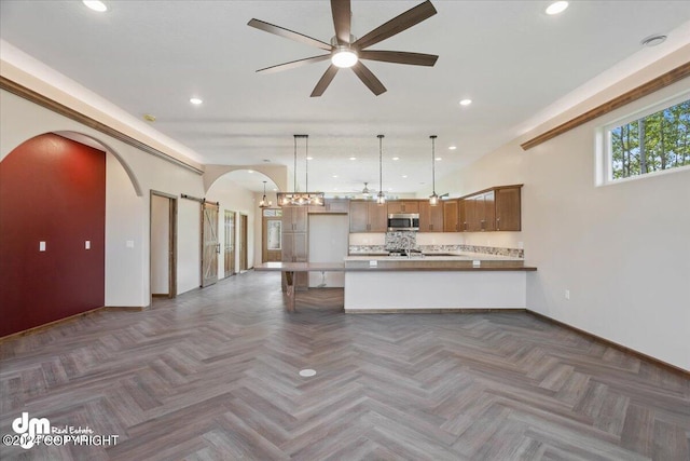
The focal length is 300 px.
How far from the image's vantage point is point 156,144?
5828 millimetres

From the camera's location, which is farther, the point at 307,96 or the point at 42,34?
the point at 307,96

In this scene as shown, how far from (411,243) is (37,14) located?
7854 mm

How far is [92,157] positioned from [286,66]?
5.00m

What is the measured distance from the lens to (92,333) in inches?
169

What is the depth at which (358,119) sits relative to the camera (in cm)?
484

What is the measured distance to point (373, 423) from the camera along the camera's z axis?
2.23 metres

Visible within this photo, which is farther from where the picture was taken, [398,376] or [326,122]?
[326,122]

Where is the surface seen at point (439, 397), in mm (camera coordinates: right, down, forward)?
(809, 1433, 2578)

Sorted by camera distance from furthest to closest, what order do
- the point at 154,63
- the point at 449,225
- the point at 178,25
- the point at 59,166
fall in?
the point at 449,225
the point at 59,166
the point at 154,63
the point at 178,25

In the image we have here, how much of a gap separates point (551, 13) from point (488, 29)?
0.48m

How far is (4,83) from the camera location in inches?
118

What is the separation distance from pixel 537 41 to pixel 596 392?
3.31 metres

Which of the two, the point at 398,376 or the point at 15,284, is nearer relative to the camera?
the point at 398,376

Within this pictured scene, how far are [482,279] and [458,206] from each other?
102 inches

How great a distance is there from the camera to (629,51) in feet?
9.98

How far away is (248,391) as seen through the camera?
8.79 feet

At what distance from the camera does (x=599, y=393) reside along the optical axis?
2664mm

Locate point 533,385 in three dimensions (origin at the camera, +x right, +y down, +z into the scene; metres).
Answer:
(1.74, 1.44, 2.78)

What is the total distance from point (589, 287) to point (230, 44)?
17.3ft

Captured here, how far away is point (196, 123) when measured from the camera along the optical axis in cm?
499

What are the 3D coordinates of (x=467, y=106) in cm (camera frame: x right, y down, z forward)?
(178, -181, 438)

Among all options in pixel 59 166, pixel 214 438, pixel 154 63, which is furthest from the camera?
pixel 59 166
